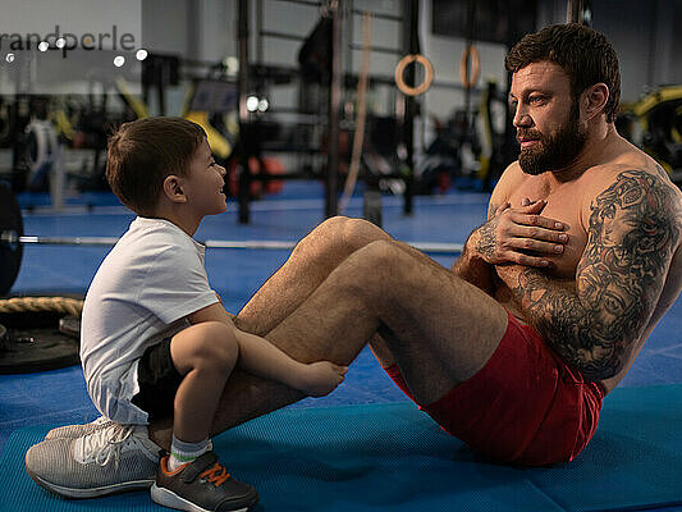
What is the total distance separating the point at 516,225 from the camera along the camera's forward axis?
141 centimetres

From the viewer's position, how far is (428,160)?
9060mm

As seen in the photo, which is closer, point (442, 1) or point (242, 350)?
point (242, 350)

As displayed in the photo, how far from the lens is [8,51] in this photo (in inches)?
187

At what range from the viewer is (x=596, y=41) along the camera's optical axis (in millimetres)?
1393

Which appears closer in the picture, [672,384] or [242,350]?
[242,350]

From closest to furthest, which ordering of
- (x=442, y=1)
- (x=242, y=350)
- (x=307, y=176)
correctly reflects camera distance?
(x=242, y=350) < (x=307, y=176) < (x=442, y=1)

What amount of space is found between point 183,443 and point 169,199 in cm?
41

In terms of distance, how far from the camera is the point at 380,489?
1318mm

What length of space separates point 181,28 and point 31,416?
940cm

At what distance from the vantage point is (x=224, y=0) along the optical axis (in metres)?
10.8

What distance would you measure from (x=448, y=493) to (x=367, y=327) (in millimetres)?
353

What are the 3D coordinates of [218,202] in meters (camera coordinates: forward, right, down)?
(1.29, -0.22, -0.09)

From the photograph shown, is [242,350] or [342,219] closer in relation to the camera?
[242,350]

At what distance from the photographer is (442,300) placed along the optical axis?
121 centimetres

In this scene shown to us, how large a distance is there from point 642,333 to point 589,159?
0.36 m

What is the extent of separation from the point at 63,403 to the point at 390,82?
296 inches

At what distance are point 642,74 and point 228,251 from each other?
629cm

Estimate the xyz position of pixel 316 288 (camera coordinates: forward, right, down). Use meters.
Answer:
(1.36, -0.05, 0.06)

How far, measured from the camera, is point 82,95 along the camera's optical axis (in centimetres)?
707

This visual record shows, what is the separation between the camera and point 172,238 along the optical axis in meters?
1.20

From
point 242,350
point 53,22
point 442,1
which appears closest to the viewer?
point 242,350

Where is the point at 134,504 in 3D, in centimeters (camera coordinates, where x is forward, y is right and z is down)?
(124, -35, 43)
